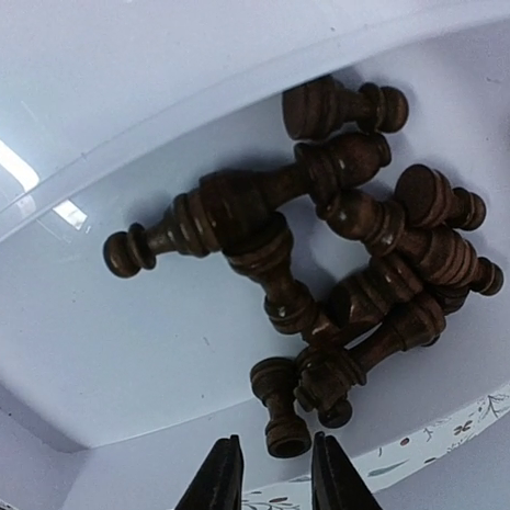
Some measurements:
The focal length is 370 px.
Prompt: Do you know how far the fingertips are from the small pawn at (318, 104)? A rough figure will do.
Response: 9 centimetres in a straight line.

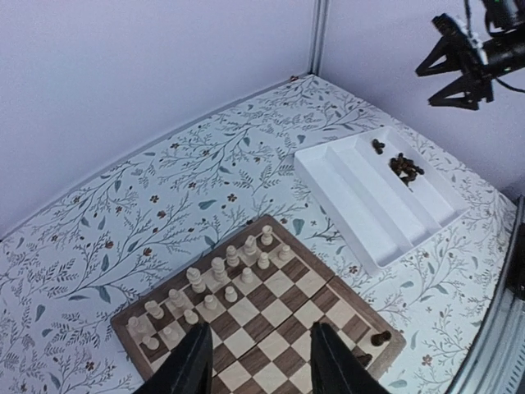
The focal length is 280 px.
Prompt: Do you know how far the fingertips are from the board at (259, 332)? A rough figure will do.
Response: 25 centimetres in a straight line.

